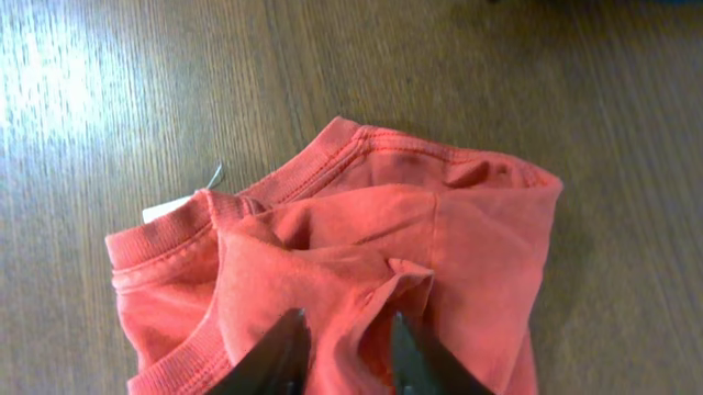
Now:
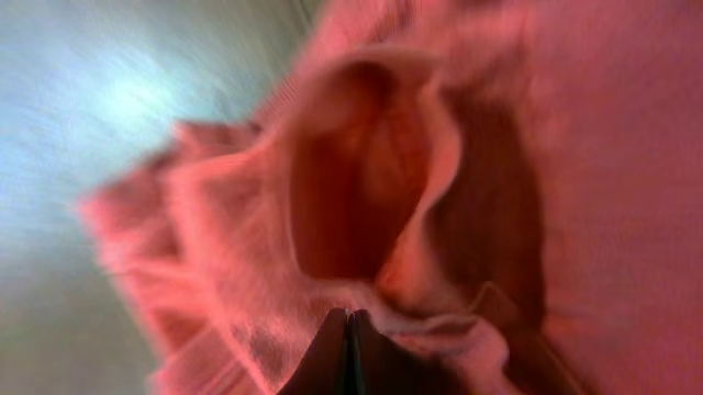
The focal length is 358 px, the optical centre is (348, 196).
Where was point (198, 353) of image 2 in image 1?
[175, 365]
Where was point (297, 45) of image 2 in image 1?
[289, 148]
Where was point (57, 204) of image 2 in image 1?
[39, 221]
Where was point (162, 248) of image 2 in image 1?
[170, 280]
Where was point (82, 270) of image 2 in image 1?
[53, 285]
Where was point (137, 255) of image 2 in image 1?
[150, 282]
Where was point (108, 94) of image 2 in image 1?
[119, 140]
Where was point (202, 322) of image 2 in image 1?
[183, 340]
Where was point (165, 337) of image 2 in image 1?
[148, 350]
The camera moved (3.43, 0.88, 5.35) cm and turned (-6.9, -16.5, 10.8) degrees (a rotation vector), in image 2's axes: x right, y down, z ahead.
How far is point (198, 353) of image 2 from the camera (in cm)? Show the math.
Same point in image 1: (175, 365)
Lens distortion: small
Without the rotation = (175, 365) rotated by (6.9, 16.5, -10.8) degrees = (320, 321)
Shift in x = 320 − 198 = 122 px
Pixels from centre = 320 − 348 = -28 px
Depth = (focal length × move right − pixels from centre × move ahead) / shift = (358 × 3.43 − (-28) × 5.35) / 122 = (1227.94 − (-149.8)) / 122 = 1377.74 / 122 = 11.3 cm
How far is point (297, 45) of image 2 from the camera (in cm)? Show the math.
Same point in image 1: (289, 148)
Lens distortion: small
Without the rotation = (289, 148) rotated by (6.9, 16.5, -10.8) degrees = (380, 106)
Shift in x = 380 − 297 = 83 px
Pixels from centre = 380 − 348 = 32 px
Depth = (focal length × move right − pixels from centre × move ahead) / shift = (358 × 3.43 − 32 × 5.35) / 83 = (1227.94 − 171.2) / 83 = 1056.74 / 83 = 12.7 cm
